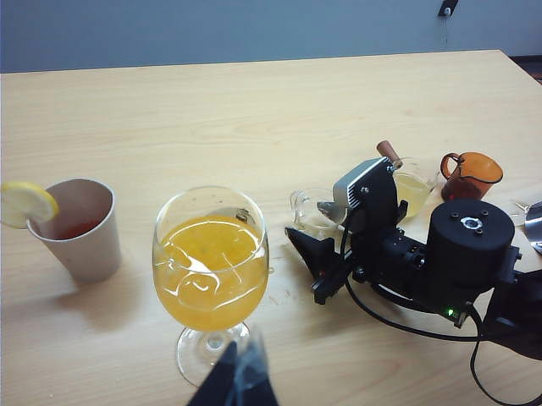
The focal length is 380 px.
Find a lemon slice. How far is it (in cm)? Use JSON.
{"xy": [25, 205], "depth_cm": 33.8}
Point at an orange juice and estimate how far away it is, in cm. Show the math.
Location: (212, 271)
Opposite edges: (210, 215), (210, 330)
Apparent size = 330 - 215 = 115 px
Actual size ~ 7.5 cm
Distance = focal length * actual size / apparent size = 380 * 7.5 / 115 = 24.8 cm
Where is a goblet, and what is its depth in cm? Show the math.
Location: (212, 253)
Opposite edges: (154, 285), (266, 285)
Apparent size = 266 - 154 = 112 px
Actual size ~ 7.1 cm
Distance = focal length * actual size / apparent size = 380 * 7.1 / 112 = 24.1 cm
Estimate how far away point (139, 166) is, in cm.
52.5
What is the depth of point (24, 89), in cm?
60.4
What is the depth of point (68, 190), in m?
0.377
